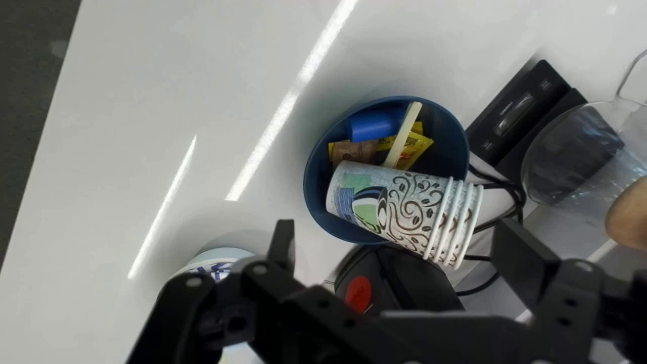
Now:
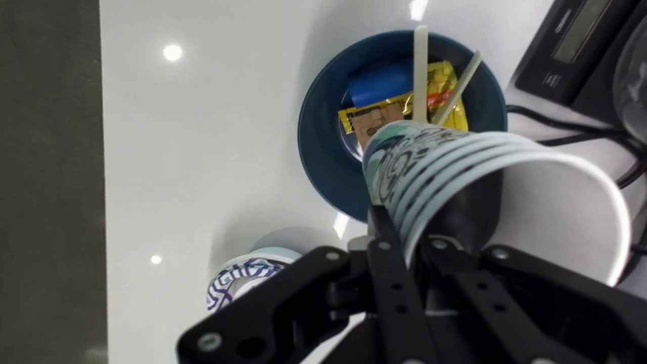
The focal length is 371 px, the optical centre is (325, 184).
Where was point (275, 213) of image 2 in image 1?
[237, 217]
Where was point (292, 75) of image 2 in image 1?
[294, 97]
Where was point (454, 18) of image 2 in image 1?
[437, 84]
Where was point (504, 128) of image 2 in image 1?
[463, 177]
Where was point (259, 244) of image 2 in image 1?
[212, 245]
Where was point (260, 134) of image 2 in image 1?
[245, 143]
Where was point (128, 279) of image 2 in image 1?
[30, 273]
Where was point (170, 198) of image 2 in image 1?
[118, 192]
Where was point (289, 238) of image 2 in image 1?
[247, 240]
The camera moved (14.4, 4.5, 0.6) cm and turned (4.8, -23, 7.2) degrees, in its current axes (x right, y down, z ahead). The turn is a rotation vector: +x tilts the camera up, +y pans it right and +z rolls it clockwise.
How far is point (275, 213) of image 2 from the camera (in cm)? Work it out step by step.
In image 1: (237, 217)
Lens distortion: small
Corrected for the turn = (237, 217) rotated by (-4.8, 23, -7.2) degrees = (395, 250)
Disparity in x = 395 − 275 = 120 px
Pixels from centre = 395 − 325 = 70 px
Depth = (focal length × move right − pixels from centre × move ahead) ÷ disparity = (371 × 14.4 − 70 × 0.6) ÷ 120 = (5342.4 − 42) ÷ 120 = 5300.4 ÷ 120 = 44.2 cm
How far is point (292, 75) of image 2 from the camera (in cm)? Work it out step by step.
In image 1: (294, 97)
Lens distortion: small
Corrected for the turn = (294, 97) rotated by (-4.8, 23, -7.2) degrees = (437, 122)
Disparity in x = 437 − 292 = 145 px
Pixels from centre = 437 − 325 = 112 px
Depth = (focal length × move right − pixels from centre × move ahead) ÷ disparity = (371 × 14.4 − 112 × 0.6) ÷ 145 = (5342.4 − 67.2) ÷ 145 = 5275.2 ÷ 145 = 36.4 cm
